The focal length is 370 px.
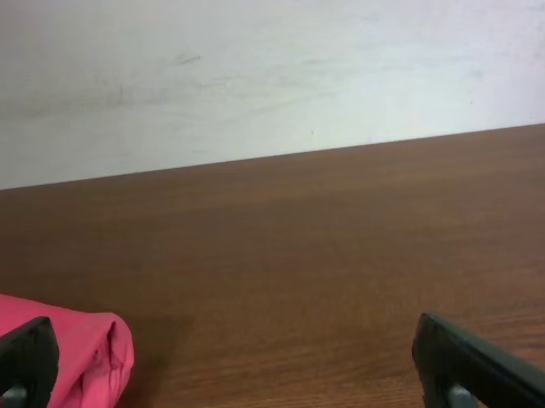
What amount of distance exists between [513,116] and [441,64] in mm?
175

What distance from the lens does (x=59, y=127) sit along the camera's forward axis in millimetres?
554

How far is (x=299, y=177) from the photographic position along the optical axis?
55.2 centimetres

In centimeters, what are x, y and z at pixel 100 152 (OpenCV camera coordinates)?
(-28.3, -8.5, 58.2)

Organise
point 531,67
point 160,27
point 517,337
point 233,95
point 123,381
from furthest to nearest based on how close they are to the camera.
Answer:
point 531,67
point 233,95
point 160,27
point 517,337
point 123,381

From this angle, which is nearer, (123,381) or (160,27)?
(123,381)

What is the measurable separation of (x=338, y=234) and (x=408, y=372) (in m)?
0.176

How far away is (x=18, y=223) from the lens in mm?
483

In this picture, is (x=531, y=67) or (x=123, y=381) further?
(x=531, y=67)

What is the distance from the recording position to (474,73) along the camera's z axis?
61.3 centimetres

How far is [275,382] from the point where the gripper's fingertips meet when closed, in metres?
0.196

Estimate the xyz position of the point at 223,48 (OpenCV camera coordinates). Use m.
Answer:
(-0.073, -0.230, 0.537)

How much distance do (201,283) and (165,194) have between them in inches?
8.53

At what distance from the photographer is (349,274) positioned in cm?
36.2

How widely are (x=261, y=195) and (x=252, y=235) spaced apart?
9.6 centimetres

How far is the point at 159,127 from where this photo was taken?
0.579m

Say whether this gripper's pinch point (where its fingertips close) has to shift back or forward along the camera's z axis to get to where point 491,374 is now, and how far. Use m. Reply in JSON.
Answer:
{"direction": "back", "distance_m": 0.023}

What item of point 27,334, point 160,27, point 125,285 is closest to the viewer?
point 27,334

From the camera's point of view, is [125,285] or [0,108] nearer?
[125,285]

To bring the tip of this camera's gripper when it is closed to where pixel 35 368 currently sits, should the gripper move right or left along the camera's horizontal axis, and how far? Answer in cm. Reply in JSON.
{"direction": "left", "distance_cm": 4.5}

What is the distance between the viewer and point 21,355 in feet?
0.245

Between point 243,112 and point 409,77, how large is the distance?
0.267m

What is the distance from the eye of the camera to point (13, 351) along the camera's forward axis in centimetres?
7.2

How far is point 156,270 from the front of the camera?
0.382m

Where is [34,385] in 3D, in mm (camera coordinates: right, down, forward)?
(-55, 42, 80)

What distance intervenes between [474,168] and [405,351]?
35.8 centimetres

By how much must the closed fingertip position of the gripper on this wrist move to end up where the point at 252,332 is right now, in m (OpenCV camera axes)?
(-0.007, 0.073, 0.211)
